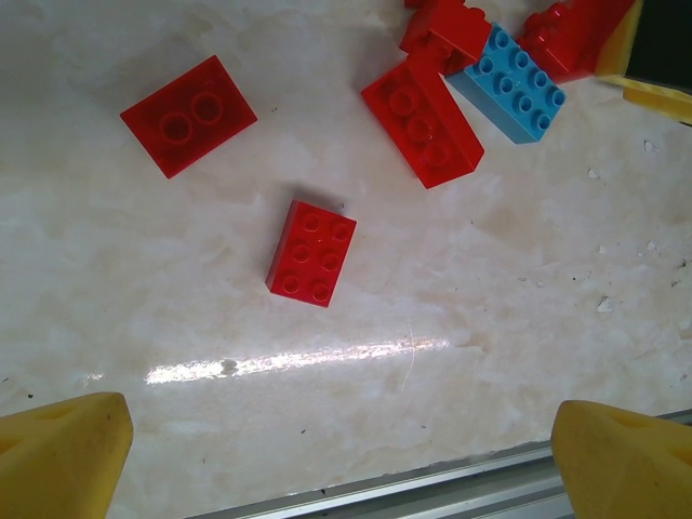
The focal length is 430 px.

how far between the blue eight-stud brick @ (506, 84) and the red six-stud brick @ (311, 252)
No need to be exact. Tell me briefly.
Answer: I get 139 millimetres.
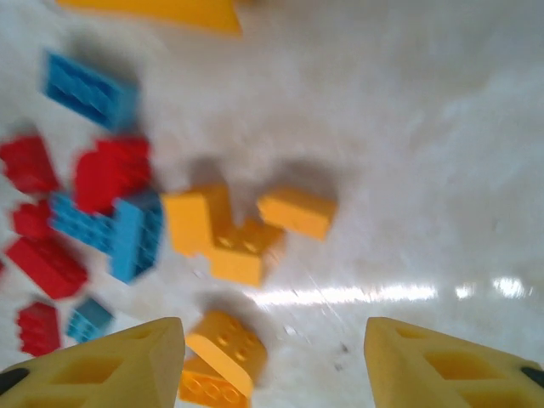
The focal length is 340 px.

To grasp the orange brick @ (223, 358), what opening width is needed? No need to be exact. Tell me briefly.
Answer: Roughly 37 millimetres.
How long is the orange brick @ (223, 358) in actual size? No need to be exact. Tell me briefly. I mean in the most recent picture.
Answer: 56 millimetres or so.
